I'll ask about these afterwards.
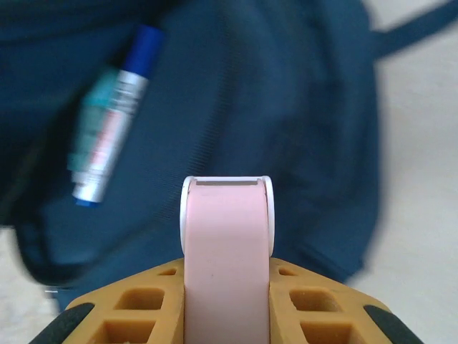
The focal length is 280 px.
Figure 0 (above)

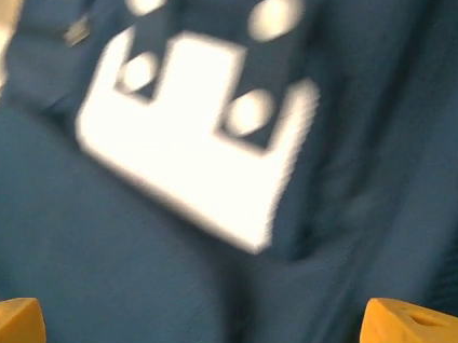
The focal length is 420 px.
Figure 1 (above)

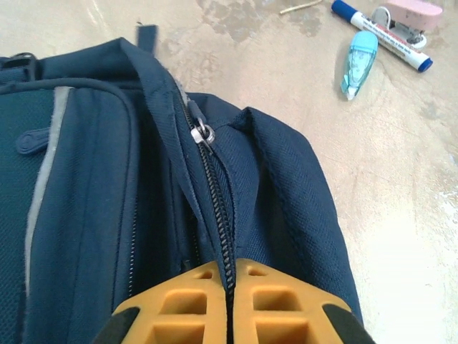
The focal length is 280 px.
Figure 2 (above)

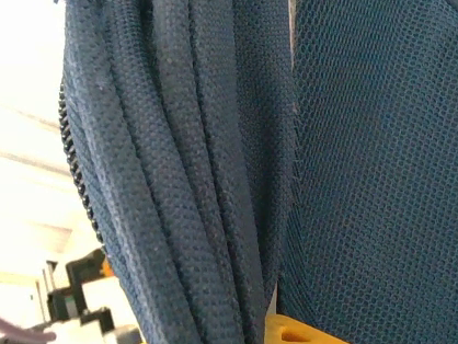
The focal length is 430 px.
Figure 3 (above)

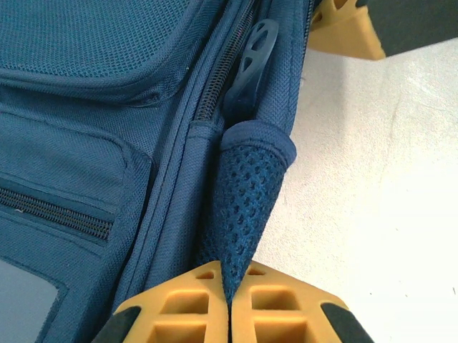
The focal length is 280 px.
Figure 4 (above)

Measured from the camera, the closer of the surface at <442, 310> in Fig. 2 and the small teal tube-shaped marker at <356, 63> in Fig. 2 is the surface at <442, 310> in Fig. 2.
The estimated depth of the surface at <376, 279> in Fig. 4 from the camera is 166 mm.
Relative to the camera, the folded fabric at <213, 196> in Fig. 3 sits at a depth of 65 mm.
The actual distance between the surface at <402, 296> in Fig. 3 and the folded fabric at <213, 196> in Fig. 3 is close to 84 mm.
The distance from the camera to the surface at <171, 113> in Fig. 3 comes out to 66 mm.
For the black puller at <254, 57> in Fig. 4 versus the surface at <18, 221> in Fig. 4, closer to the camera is the black puller at <254, 57> in Fig. 4.
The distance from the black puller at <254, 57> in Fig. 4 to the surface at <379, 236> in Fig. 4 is 140 mm.
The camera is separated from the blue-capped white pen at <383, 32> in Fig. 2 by 298 mm.
